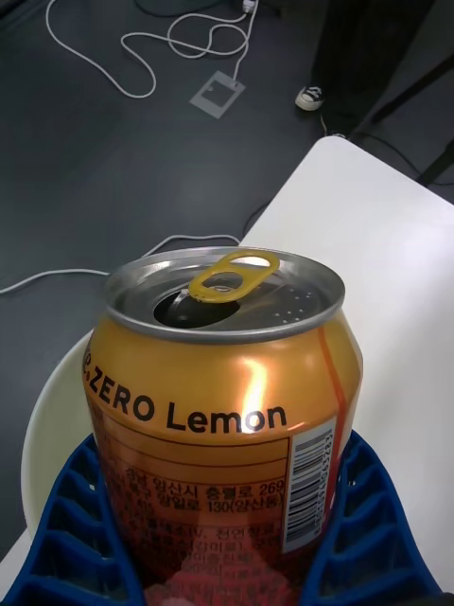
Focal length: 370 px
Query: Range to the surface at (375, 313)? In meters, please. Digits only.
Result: 0.55
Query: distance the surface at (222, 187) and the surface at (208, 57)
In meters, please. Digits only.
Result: 0.74
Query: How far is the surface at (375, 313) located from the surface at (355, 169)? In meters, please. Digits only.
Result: 0.26
